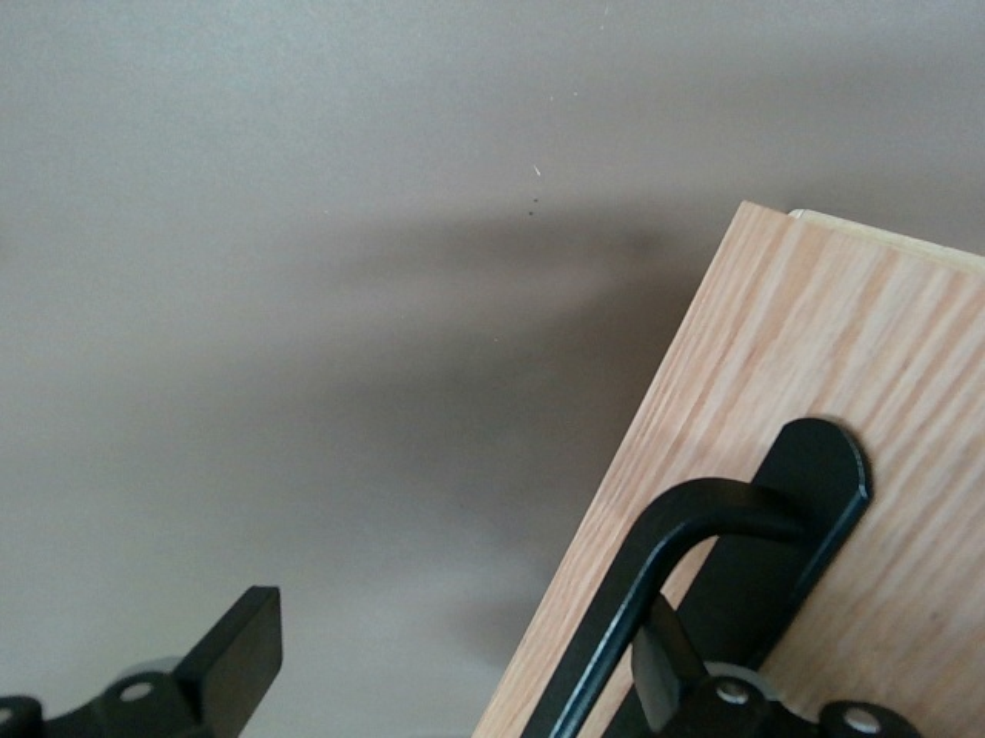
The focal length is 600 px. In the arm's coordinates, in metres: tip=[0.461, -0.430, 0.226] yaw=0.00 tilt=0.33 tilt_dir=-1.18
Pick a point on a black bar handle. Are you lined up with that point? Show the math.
Black bar handle: pixel (661, 560)
Where the gripper would land: (425, 302)
Error right in the picture: about 0.044 m
Error up in the picture: about 0.027 m, after correcting for the viewing angle (in raw pixels, the point is below the landing spot)
Picture right, in the arm's axes = (cos(yaw), sin(yaw)) = (cos(0.00), sin(0.00)) = (1.000, 0.000)
Picture up, in the arm's axes = (-sin(yaw), cos(yaw)) = (0.000, 1.000)
Move = error right * picture right + error up * picture up = 0.044 * (1.000, 0.000) + 0.027 * (0.000, 1.000) = (0.044, 0.027) m
Target = tip + move = (0.461, -0.430) + (0.044, 0.027) = (0.505, -0.403) m
Length of the move = sqrt(0.044^2 + 0.027^2) = 0.052 m
Lined up (within 0.02 m)? 0.052 >= 0.02, so no
